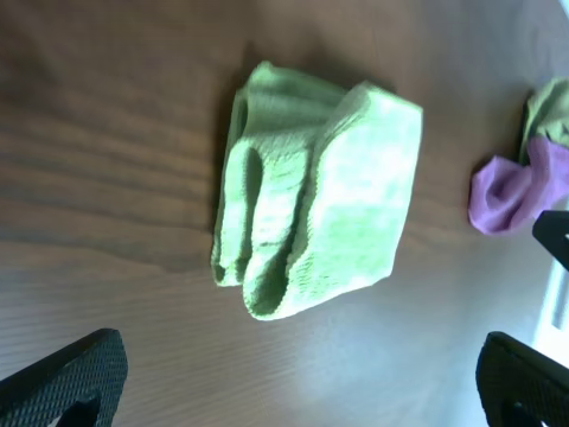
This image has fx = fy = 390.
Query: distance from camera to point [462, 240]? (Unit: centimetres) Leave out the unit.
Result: 45.4
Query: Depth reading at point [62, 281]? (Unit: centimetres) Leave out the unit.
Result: 16.2
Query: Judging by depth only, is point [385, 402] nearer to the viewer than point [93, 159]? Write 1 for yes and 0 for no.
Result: 0
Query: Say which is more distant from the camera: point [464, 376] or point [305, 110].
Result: point [464, 376]
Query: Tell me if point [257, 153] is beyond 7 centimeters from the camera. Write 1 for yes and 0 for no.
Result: 1
